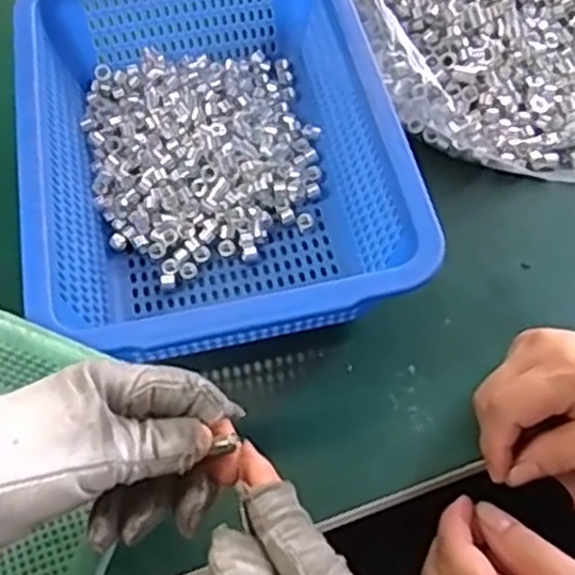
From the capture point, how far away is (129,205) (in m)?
0.561

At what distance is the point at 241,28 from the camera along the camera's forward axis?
2.036 ft

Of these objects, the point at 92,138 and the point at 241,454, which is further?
the point at 92,138

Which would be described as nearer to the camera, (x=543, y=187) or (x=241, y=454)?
(x=241, y=454)

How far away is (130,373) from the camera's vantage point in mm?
319

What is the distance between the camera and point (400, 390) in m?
0.511

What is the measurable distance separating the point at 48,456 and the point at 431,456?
27.0 cm

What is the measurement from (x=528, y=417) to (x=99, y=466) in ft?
0.796

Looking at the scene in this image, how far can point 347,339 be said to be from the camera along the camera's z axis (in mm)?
531

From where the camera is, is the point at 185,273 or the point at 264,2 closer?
the point at 185,273

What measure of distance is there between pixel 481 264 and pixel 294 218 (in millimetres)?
135

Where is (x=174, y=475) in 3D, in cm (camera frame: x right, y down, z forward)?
(-4.5, 7.5, 32.5)

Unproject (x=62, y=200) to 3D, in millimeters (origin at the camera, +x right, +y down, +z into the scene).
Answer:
(-144, -56, 507)

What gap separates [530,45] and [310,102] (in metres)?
0.177

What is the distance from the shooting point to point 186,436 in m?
0.318

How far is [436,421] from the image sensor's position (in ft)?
1.659

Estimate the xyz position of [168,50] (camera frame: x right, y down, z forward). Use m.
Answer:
(-0.095, -0.188, 0.622)

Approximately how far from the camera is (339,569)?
29.1 cm

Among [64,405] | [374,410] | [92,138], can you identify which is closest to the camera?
[64,405]

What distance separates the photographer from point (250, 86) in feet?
2.032

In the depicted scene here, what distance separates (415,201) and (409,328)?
0.108 m

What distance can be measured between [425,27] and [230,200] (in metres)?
0.206

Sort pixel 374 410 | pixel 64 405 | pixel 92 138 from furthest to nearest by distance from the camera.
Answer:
1. pixel 92 138
2. pixel 374 410
3. pixel 64 405
